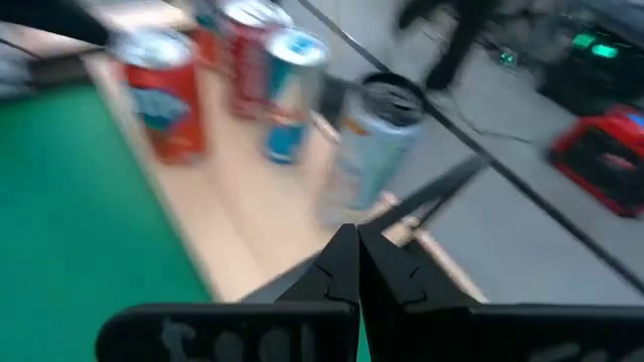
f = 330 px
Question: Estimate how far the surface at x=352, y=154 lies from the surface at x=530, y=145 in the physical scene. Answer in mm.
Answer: Best guess: 2015 mm.

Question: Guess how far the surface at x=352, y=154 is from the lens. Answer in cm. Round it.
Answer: Depth: 25 cm.

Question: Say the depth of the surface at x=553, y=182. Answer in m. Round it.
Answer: 1.72 m from the camera.

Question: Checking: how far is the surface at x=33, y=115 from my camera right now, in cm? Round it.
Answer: Roughly 41 cm from the viewpoint.

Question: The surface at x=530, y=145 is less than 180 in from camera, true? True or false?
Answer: True

